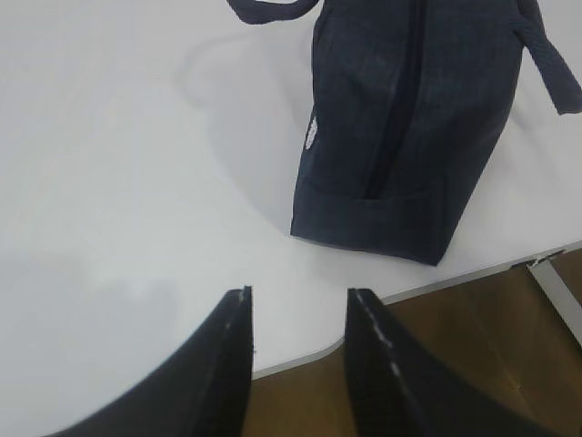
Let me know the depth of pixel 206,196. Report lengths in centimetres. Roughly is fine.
42 centimetres
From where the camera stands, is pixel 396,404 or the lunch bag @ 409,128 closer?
Pixel 396,404
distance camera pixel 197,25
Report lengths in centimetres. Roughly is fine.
57 centimetres
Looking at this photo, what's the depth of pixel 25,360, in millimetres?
331 millimetres
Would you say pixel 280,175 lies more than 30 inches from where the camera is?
No
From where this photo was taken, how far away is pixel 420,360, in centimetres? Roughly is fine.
8 centimetres
